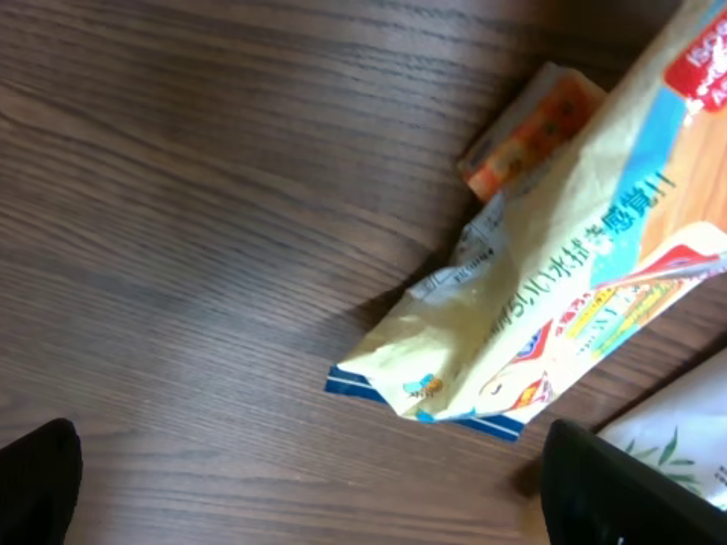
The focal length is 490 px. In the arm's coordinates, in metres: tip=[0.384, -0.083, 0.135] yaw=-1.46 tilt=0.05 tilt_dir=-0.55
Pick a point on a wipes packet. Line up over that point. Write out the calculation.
Wipes packet: pixel (652, 205)
Spot straight below the gripper: (292, 220)
Offset right in the picture ≈ 0.094 m
Offset up in the picture ≈ 0.034 m
Picture right, in the arm's axes = (cos(yaw), sin(yaw)) = (cos(-1.46), sin(-1.46)) = (0.111, -0.994)
Picture up, in the arm's axes = (-sin(yaw), cos(yaw)) = (0.994, 0.111)
Move = offset right × picture right + offset up × picture up = 0.094 × (0.111, -0.994) + 0.034 × (0.994, 0.111) = (0.044, -0.090) m
Target = tip + move = (0.384, -0.083) + (0.044, -0.090) = (0.428, -0.173) m
Length of the move = √(0.044² + (-0.090)²) = 0.100 m
Lined up before moving (within 0.02 m)? 0.100 ≥ 0.02, so no
